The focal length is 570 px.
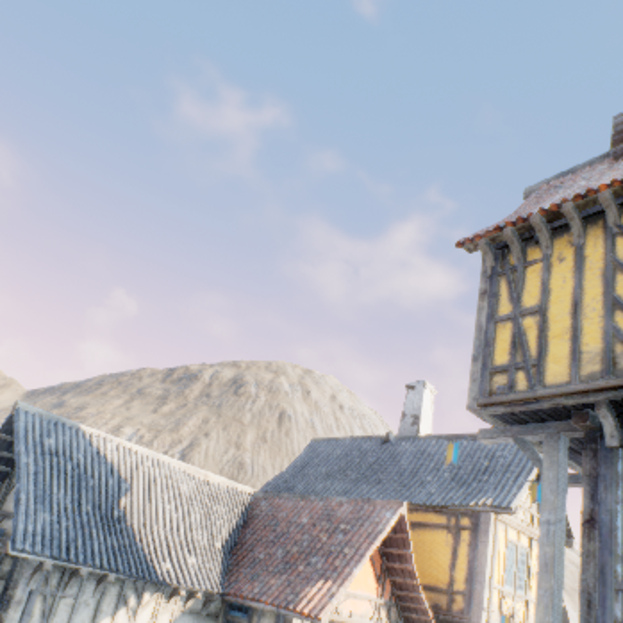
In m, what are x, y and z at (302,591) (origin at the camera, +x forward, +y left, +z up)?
(12.15, 0.21, -6.29)

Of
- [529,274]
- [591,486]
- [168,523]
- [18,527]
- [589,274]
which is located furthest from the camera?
[168,523]

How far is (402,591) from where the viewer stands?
1452 cm

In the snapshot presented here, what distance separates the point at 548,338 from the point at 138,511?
10.1 meters

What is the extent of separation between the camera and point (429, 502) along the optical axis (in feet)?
55.4

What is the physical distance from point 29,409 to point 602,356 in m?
11.9

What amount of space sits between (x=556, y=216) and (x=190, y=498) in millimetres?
11370

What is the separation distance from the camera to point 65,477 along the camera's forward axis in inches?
484

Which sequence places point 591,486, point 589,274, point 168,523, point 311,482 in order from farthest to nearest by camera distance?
1. point 311,482
2. point 168,523
3. point 589,274
4. point 591,486

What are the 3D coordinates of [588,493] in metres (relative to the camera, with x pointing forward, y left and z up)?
(7.67, -3.80, -2.54)

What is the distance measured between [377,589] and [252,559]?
132 inches

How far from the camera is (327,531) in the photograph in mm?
14094

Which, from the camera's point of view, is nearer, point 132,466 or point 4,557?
point 4,557

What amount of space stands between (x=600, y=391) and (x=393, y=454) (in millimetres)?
13872

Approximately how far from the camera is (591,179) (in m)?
10.1

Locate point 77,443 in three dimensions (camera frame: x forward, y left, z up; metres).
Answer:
(13.39, 5.61, -3.23)

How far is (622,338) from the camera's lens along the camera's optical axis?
7515mm

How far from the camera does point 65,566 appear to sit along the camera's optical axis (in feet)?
36.0

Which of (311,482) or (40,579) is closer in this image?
(40,579)

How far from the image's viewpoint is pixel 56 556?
10456 mm

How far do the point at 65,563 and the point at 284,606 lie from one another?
4.67 m

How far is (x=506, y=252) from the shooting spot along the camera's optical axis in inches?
388
